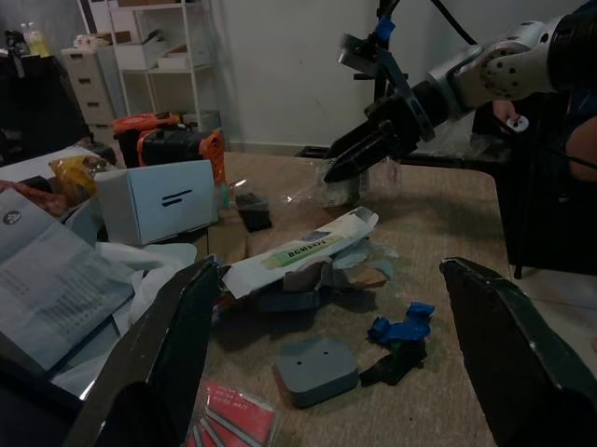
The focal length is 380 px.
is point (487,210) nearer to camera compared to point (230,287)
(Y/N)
N
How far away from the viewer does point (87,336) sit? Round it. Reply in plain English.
0.25 m, roughly.
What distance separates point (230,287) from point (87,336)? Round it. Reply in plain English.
Roughly 0.10 m.
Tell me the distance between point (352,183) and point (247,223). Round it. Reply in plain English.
Best guess: 0.12 m.
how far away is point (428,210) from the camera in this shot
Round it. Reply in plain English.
0.43 m.
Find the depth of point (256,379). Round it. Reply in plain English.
Somewhere near 0.24 m.
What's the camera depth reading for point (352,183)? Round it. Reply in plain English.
The depth is 0.42 m.
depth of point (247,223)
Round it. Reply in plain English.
That's 0.41 m.
